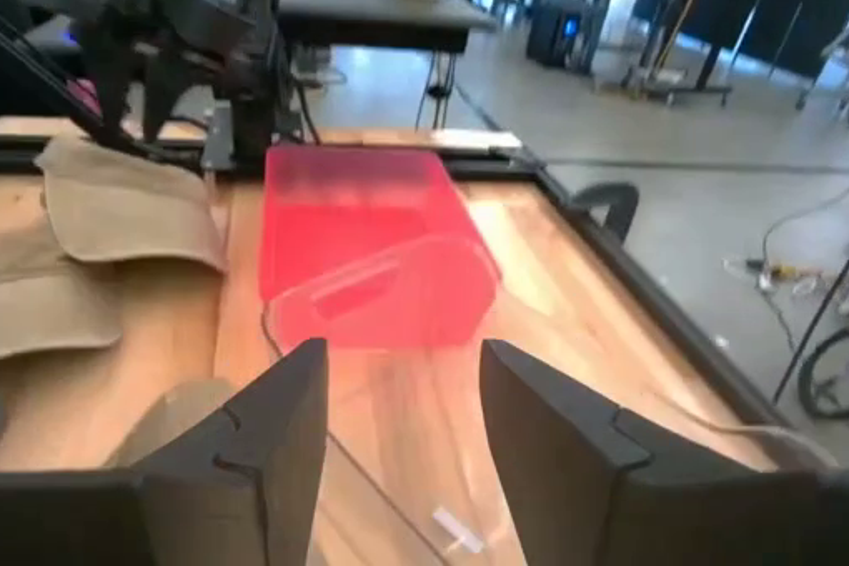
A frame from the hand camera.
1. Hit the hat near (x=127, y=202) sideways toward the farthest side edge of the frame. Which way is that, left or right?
right
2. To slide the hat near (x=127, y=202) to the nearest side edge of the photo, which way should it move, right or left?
left
